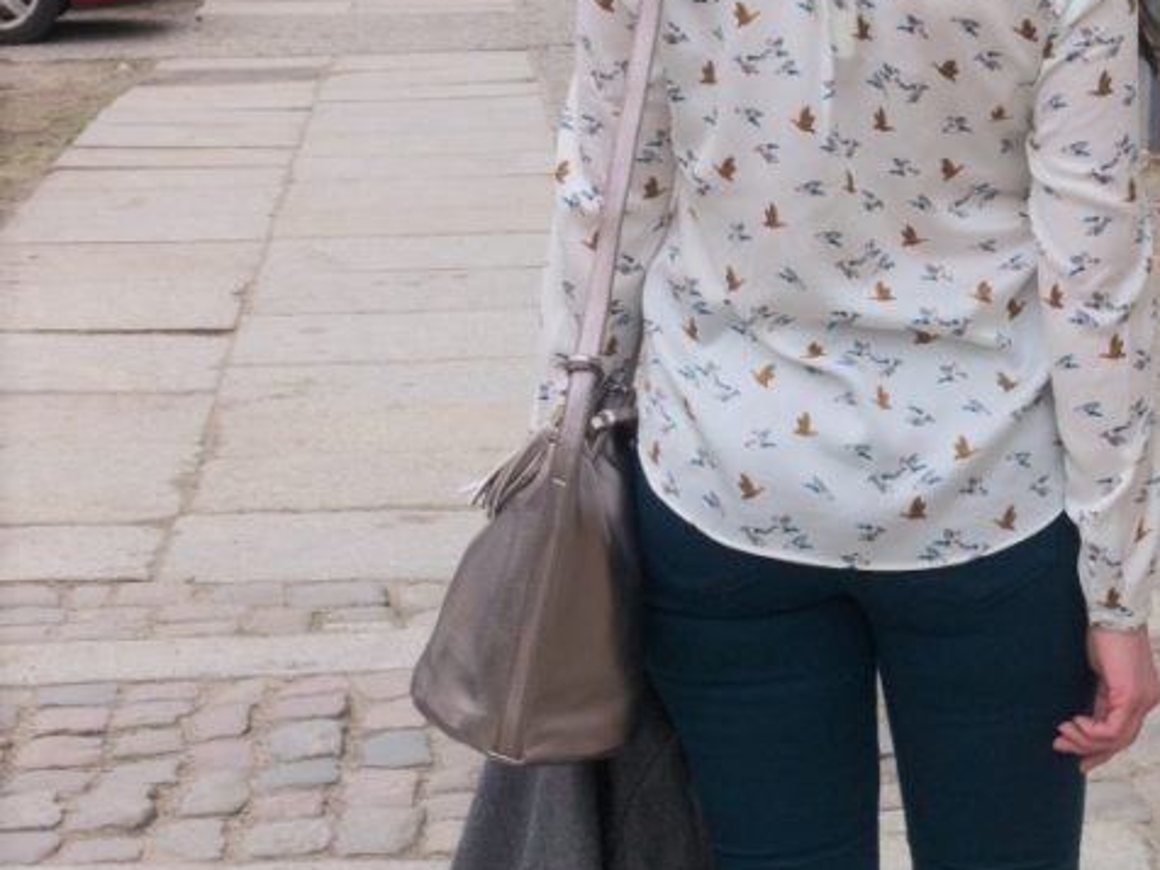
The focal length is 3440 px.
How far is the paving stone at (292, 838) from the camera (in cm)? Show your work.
Endpoints: (242, 840), (333, 836)
Actual size ~ 14.9 cm
Apparent size = sqrt((333 - 242)**2 + (840 - 836)**2) = 91 px
Distance from the camera = focal length * actual size / apparent size = 3440 * 14.9 / 91 = 563.3 cm
